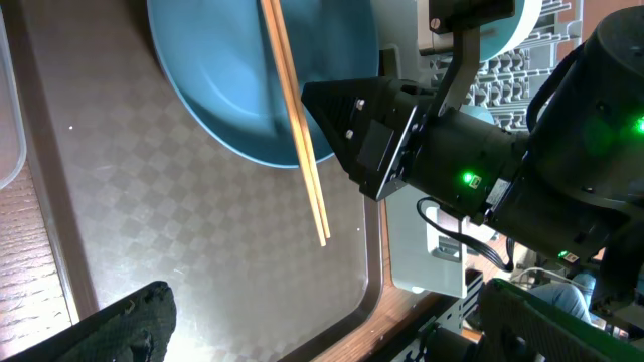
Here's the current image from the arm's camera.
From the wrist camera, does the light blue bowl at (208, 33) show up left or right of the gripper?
left
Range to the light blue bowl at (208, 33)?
25.1 centimeters
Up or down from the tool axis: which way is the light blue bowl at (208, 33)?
up
